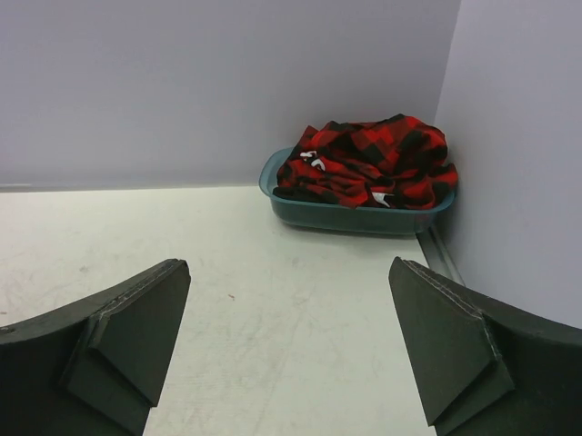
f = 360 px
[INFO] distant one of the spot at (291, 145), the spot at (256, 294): spot at (291, 145)
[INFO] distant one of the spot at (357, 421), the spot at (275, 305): spot at (275, 305)
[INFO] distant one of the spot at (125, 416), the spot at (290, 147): spot at (290, 147)
